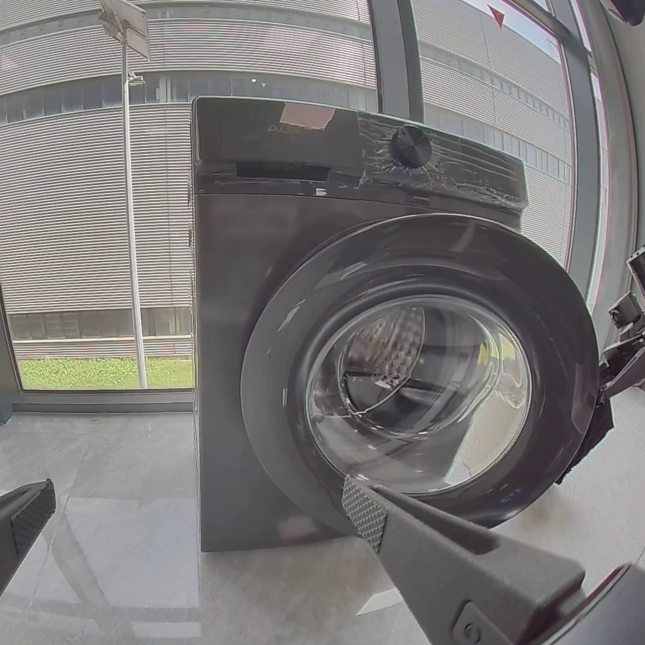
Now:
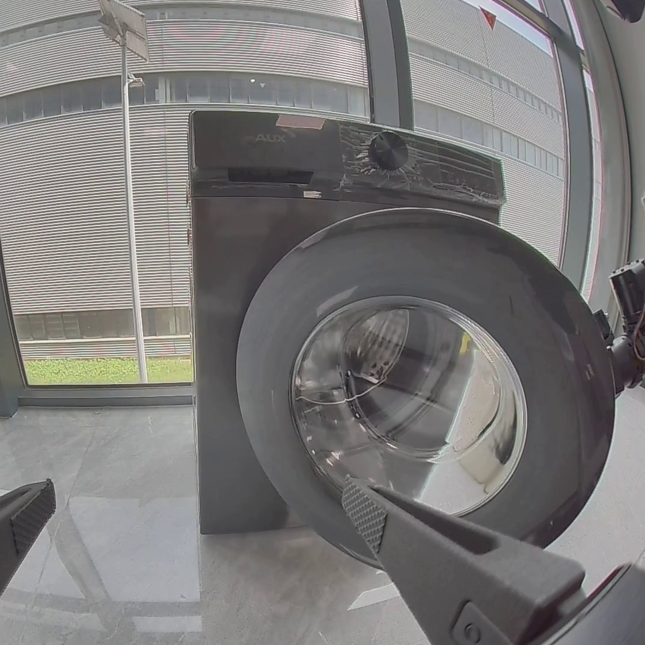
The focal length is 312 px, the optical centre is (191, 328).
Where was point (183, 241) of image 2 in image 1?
[183, 241]
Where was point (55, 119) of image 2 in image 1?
[54, 118]
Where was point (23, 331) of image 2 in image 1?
[21, 331]
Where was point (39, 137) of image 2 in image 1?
[38, 135]
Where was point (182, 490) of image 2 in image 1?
[182, 503]
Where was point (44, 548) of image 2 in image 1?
[41, 556]
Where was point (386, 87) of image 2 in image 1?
[395, 85]
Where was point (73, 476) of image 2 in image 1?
[69, 486]
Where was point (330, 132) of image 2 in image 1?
[348, 124]
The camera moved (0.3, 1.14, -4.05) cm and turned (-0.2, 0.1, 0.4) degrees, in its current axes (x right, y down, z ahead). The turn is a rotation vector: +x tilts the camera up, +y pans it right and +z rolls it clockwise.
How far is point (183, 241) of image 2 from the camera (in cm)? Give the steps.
In image 1: (183, 241)
Lens distortion: small
With the camera's turn undone = (183, 241) rotated by (0.2, -0.1, -0.4) degrees = (182, 240)
Parallax in x = 182 − 183 = -1 px, too small to triangulate
Depth by eye ≈ 104.7 cm
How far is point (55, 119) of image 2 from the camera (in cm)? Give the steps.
In image 1: (54, 118)
Lens distortion: too large to triangulate
Depth by eye ≈ 89.5 cm
